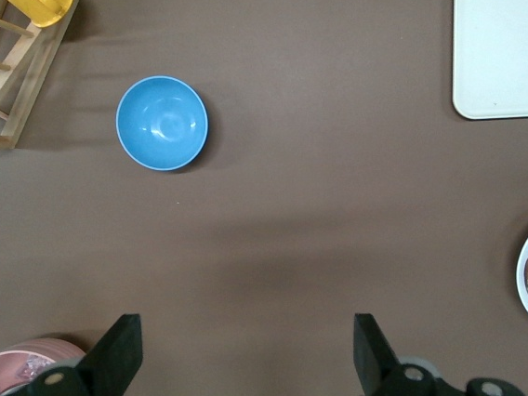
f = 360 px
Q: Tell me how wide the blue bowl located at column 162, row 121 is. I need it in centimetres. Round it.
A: It measures about 13 cm.
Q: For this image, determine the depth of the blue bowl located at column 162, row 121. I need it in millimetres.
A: 553 mm, roughly.
